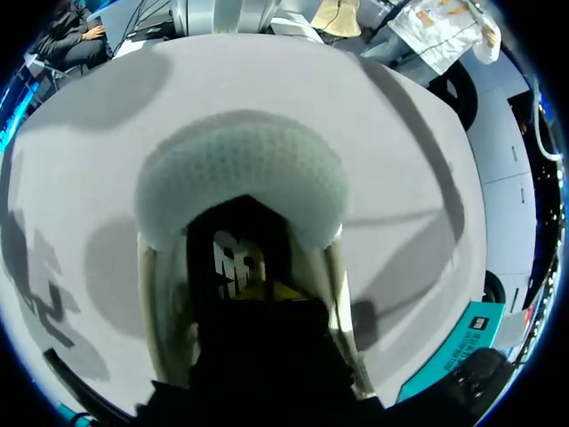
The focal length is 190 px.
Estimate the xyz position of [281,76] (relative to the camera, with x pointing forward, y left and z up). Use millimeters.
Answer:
(171, -3, 152)

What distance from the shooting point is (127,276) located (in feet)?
0.359

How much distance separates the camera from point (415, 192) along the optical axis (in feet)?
0.682

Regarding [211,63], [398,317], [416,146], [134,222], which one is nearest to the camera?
[134,222]

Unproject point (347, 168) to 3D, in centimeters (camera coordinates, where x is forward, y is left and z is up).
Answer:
(17.6, -6.9, 4.4)

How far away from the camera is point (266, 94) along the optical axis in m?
0.163

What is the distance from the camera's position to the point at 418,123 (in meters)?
0.244

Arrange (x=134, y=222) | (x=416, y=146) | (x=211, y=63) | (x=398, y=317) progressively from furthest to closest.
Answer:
1. (x=416, y=146)
2. (x=398, y=317)
3. (x=211, y=63)
4. (x=134, y=222)

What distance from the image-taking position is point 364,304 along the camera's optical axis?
0.164m

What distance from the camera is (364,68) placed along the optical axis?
22.3cm

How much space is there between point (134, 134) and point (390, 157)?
28.3 centimetres

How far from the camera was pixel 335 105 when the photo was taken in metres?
0.186

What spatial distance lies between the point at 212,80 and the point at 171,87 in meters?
0.045

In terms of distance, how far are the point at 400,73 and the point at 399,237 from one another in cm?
38.2

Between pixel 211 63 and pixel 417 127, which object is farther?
pixel 417 127

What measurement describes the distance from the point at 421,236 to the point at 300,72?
265 mm

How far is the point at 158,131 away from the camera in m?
0.130

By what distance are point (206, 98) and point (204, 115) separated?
0.84 inches

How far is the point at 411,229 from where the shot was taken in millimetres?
196

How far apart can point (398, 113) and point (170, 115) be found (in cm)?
31.4

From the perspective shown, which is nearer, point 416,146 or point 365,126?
point 365,126

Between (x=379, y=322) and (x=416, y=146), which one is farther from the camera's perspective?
(x=416, y=146)

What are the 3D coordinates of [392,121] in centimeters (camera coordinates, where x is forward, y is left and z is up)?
(21.6, -16.7, 13.4)
